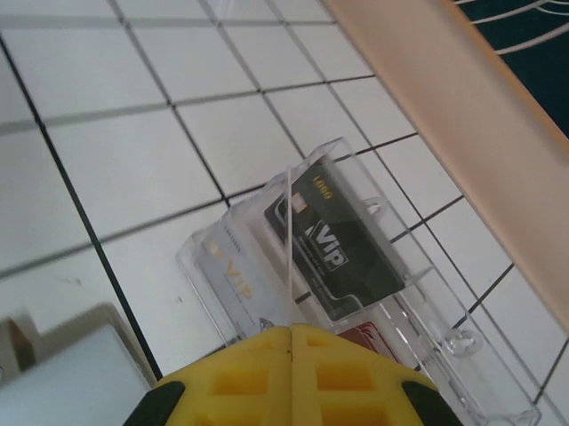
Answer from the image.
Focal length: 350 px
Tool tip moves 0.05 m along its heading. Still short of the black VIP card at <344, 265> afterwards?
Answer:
yes
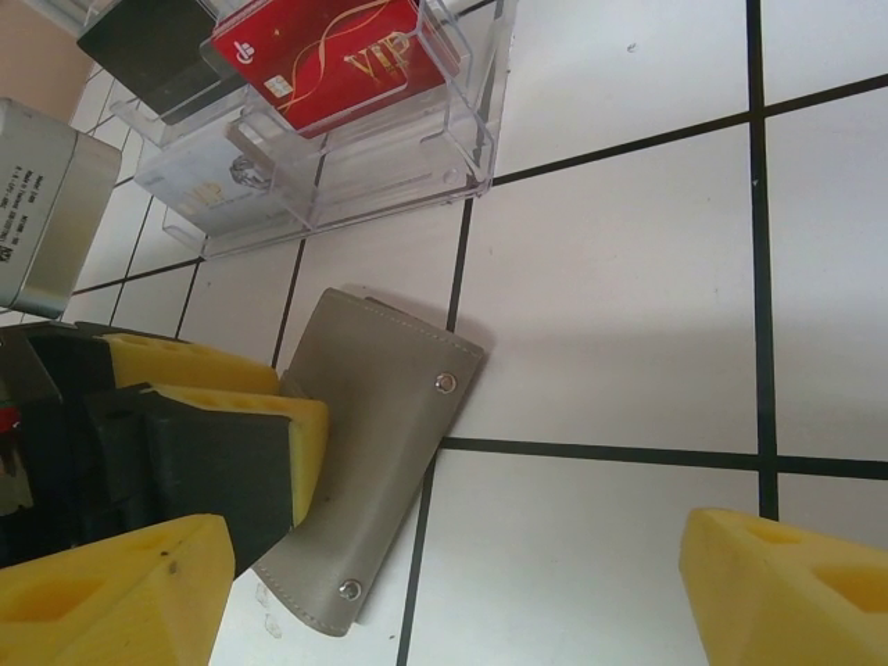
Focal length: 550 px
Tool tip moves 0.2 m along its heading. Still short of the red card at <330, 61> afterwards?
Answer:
no
